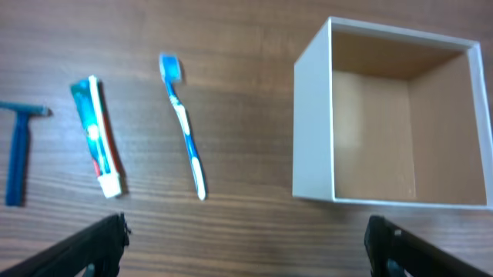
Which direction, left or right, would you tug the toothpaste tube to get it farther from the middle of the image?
Left.
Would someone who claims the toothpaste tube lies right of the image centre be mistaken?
Yes.
